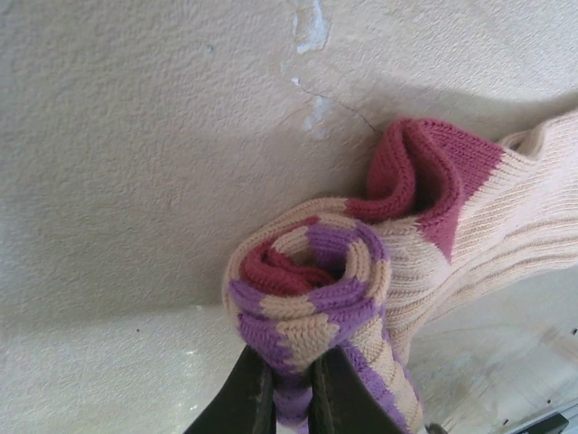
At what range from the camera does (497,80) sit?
10.8 cm

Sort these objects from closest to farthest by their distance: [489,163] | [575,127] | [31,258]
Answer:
1. [31,258]
2. [489,163]
3. [575,127]

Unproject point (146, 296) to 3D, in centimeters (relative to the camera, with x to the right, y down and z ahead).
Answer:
(-3.6, 2.1, 9.0)

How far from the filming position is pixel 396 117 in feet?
0.322

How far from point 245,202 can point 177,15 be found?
0.142 feet

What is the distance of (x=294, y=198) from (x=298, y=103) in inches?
0.99

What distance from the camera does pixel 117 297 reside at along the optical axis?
87 mm

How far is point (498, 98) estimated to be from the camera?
0.367 ft

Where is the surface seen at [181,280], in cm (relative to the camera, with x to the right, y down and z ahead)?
(-2.7, 1.7, 9.2)

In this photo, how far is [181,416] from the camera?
0.384 feet

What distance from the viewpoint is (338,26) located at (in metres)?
0.079

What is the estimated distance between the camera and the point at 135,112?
70mm

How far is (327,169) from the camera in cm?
9.6

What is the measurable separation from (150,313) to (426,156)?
0.082 metres

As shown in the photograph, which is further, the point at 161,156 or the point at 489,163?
the point at 489,163

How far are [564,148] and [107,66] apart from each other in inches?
5.64

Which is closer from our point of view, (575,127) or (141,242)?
(141,242)

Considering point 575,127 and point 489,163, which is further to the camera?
point 575,127

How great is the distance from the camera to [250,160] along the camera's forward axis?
3.35 inches

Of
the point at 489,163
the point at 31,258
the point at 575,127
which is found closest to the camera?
the point at 31,258

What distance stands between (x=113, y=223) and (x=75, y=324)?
0.029 metres

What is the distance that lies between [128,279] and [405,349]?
9.1 centimetres

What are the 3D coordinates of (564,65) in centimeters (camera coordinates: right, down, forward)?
(9.4, -5.1, 11.8)
